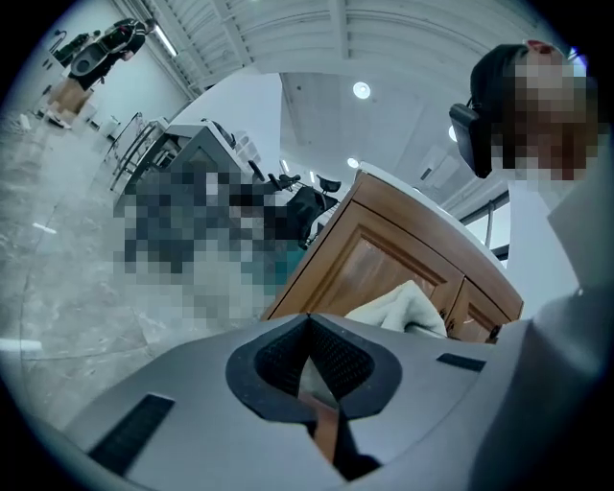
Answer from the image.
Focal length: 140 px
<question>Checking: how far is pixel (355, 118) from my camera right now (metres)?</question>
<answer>approximately 4.681 metres</answer>
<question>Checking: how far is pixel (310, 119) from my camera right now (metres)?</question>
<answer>approximately 5.826 metres</answer>
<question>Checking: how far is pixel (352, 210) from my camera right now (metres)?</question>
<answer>approximately 0.268 metres</answer>
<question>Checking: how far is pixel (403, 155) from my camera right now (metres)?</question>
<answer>approximately 4.849 metres</answer>
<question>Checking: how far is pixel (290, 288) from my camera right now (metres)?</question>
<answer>approximately 0.244 metres</answer>
